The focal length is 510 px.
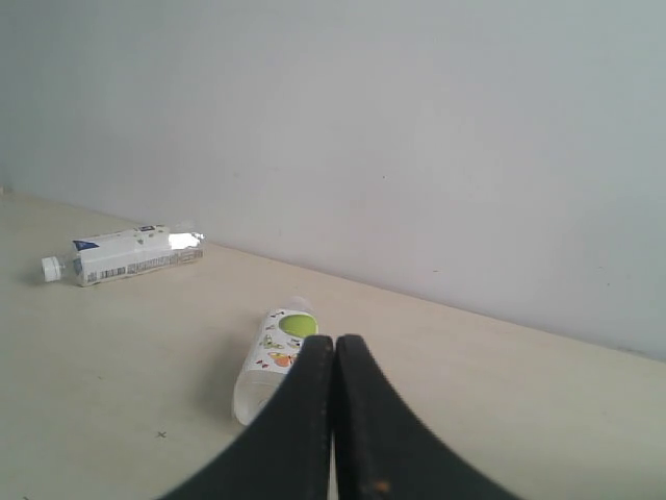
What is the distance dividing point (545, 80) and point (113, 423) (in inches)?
22.10

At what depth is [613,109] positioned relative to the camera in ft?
1.848

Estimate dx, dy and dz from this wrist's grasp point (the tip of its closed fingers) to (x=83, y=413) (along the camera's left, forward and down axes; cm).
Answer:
(22.2, 34.4, 13.3)

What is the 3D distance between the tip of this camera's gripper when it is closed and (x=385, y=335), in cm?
52.1

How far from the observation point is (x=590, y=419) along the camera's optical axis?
0.518 meters

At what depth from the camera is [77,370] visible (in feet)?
1.697

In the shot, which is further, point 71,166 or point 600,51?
point 71,166

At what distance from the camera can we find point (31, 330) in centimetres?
57.1

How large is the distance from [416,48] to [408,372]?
0.379 meters

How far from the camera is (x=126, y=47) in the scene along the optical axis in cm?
78.4

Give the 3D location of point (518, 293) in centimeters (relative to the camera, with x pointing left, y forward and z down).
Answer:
(-24.6, 67.8, 8.4)

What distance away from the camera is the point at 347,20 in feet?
2.105

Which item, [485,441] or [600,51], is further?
[600,51]

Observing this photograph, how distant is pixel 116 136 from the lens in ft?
2.802

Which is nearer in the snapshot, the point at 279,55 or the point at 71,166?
the point at 279,55

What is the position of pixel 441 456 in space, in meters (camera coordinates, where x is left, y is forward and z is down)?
(-0.015, 0.070, 0.031)

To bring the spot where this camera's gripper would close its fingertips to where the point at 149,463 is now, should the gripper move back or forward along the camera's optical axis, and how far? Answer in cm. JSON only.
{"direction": "forward", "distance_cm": 30.0}

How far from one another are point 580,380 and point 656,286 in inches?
5.88

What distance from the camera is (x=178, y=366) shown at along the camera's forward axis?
538 millimetres

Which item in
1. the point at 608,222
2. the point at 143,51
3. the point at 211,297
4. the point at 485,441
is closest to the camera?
the point at 485,441

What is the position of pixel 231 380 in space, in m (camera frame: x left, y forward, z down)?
(0.102, 0.525, 0.154)

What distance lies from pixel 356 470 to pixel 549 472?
1.510 ft

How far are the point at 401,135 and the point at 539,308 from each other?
28.9 cm

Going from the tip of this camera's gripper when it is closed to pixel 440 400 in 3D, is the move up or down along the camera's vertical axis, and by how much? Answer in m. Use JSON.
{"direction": "down", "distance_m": 0.142}

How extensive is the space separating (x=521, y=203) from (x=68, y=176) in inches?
30.27

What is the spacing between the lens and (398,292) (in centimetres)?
74.7

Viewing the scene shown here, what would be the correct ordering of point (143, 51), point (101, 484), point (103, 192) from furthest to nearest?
point (103, 192) → point (143, 51) → point (101, 484)
